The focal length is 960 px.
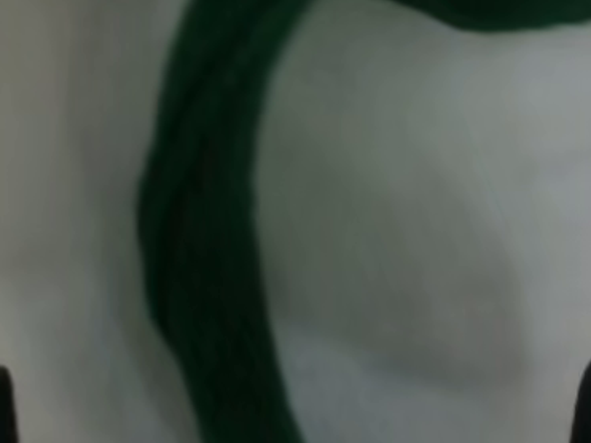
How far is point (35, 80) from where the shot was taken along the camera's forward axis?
0.158 meters

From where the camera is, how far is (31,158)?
6.34 inches

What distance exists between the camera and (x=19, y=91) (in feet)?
0.518

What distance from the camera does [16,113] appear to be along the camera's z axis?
0.522 ft

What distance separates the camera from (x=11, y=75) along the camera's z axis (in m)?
0.157

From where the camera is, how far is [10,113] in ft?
0.521
